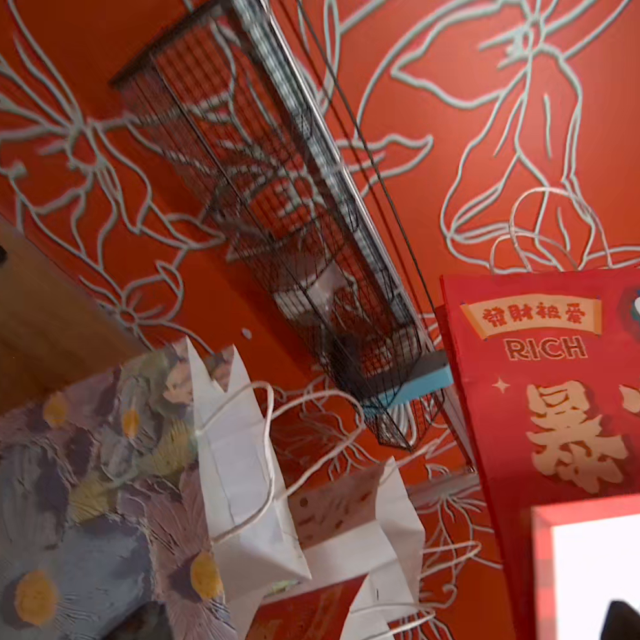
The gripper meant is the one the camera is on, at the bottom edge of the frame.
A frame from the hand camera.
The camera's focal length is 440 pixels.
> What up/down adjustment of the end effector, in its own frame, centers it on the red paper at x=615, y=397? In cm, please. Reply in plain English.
The TCP, moving up or down in the gripper's own frame to center on the red paper at x=615, y=397, needs to go 5.0 centimeters down.
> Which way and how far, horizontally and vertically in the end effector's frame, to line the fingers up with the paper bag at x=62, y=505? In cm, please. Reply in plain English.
To center the paper bag at x=62, y=505 on the tool axis, the gripper moves 23.5 centimeters to the left and 13.6 centimeters down.
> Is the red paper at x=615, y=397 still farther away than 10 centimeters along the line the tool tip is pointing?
Yep.
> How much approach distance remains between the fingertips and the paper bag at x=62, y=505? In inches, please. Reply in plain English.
Only counting the approach direction, the paper bag at x=62, y=505 is forward of the fingertip plane by 7.2 inches.
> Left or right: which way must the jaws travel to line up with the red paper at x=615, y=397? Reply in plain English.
From the hand's current position, the red paper at x=615, y=397 is to the right.
